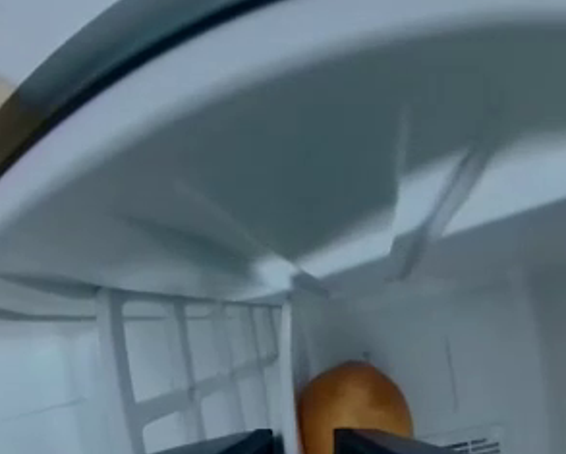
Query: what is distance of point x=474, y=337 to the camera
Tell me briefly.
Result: Close to 6.5 in.
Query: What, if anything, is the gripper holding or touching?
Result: The dark gripper tips are beside a rounded orange-brown object, but it is not clear whether they are touching it.
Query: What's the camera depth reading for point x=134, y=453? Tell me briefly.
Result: Roughly 2.5 in.
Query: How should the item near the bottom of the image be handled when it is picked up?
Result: It should be grasped gently and evenly from both sides to avoid bruising it or letting it slip.
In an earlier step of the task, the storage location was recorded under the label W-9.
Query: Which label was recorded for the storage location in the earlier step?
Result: The storage location was recorded under the label W-9.
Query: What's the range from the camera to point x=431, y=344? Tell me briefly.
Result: 6.8 in or so.
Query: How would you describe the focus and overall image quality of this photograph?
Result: The image is soft and somewhat blurry, with little fine detail and a cool, bluish cast.
